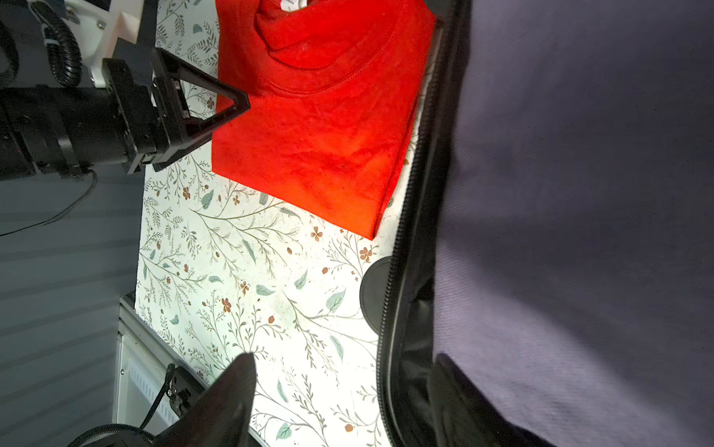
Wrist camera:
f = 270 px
Estimate the distance from the camera to the purple garment at 597,188.
110 millimeters.

When you look at this picture and think about how far things are from the camera, which would you say is nearer, pixel 333,183 or pixel 37,232?
Pixel 333,183.

How far away does the folded red shirt at 326,117 sit from the point where this was shot?
244 millimeters.

Work out how far pixel 410,337 is from the camera's viewpoint.
144 millimeters.

does the camera sit more than 140 millimeters from pixel 249,348
Yes.

What's the range from the camera to pixel 358,276?
259 millimeters.

